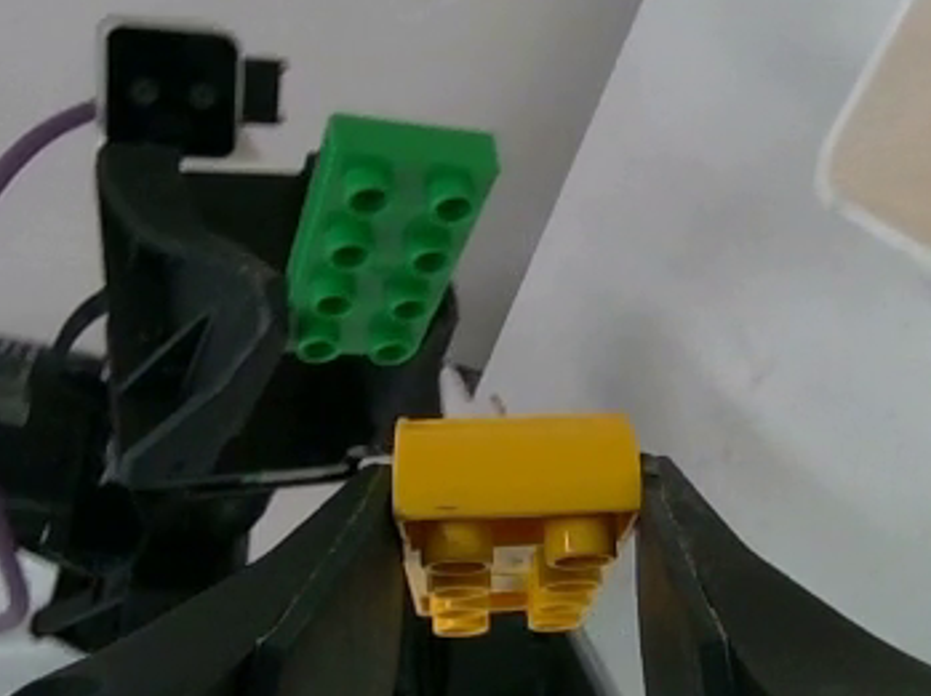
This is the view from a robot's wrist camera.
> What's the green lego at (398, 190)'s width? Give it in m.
It measures about 0.032 meters.
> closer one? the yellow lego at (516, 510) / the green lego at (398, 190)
The yellow lego, it seems.
